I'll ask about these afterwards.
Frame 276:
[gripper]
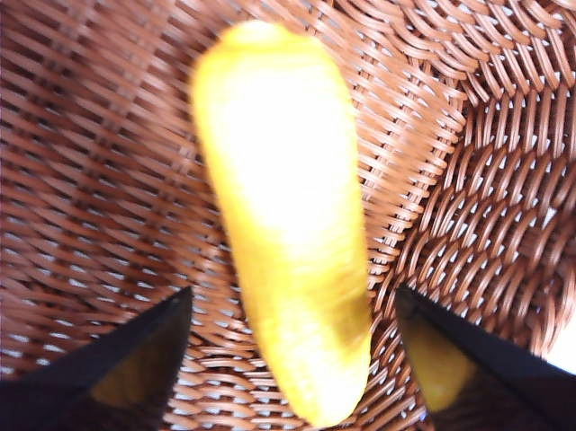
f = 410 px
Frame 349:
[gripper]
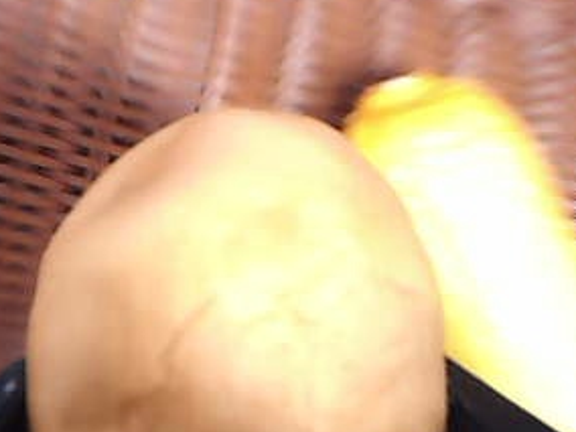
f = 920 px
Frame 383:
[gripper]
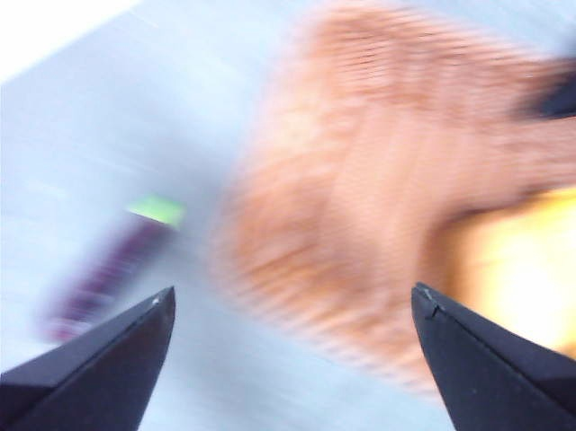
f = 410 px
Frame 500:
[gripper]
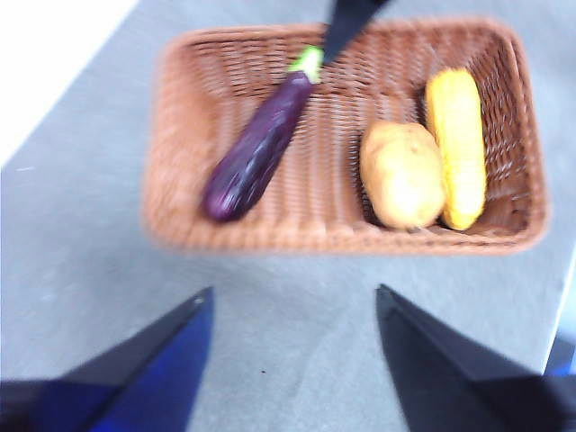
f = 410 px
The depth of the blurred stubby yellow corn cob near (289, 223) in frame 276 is 132 millimetres.
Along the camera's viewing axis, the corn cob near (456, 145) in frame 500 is 343 millimetres out.
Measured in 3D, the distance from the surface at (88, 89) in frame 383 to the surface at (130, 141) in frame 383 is 100 millimetres.
